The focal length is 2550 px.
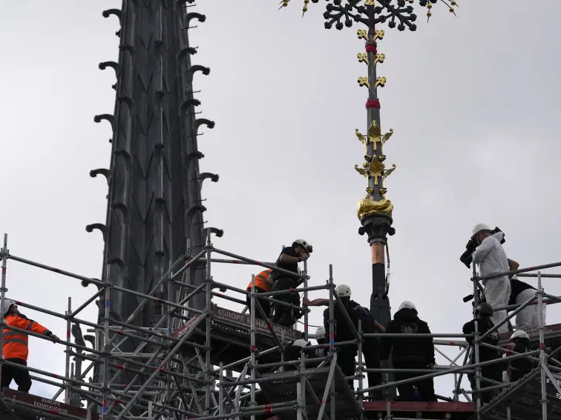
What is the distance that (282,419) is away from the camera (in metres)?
50.9

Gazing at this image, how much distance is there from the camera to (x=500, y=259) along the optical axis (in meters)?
54.1

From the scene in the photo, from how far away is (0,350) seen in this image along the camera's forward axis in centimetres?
5094

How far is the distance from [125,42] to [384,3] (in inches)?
417

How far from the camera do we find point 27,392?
168ft

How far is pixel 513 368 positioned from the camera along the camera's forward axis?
5217 cm

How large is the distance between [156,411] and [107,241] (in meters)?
13.8

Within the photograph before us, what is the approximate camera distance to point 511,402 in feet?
170

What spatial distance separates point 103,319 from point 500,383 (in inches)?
343

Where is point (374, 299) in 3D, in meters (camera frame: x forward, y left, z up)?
(60.28, -2.22, -2.12)

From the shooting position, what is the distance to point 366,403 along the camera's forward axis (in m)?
52.5

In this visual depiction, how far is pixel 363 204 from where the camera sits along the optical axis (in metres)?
62.4

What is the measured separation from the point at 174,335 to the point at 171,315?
256 centimetres

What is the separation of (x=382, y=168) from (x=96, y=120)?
1153 centimetres

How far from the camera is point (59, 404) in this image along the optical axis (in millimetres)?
51777

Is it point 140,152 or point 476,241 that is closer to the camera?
point 476,241

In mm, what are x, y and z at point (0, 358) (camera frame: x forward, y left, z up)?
(50820, 5553, -2957)

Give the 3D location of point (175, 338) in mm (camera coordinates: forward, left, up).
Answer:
(53487, 2194, -2683)

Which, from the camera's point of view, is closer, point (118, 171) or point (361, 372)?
point (361, 372)

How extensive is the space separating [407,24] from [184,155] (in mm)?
9677

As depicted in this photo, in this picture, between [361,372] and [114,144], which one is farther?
[114,144]
